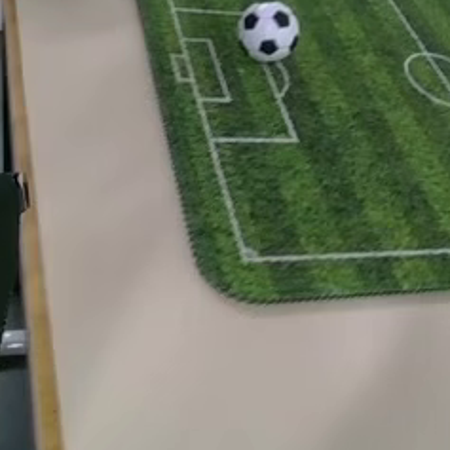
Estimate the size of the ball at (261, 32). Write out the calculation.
True size ≈ 2.2 cm
Edge pixels: (238, 32), (299, 32)
Size in pixels = 299 - 238 = 61 px
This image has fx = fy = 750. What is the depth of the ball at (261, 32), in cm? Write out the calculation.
Distance from the camera = focal length · true size / size in pixels = 750 · 2.2 / 61 = 27.0 cm
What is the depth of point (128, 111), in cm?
24.3
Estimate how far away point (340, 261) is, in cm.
21.0
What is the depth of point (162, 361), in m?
0.175
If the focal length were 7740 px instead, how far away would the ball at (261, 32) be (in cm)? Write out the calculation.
Distance from the camera = focal length · true size / size in pixels = 7740 · 2.2 / 61 = 279.1 cm
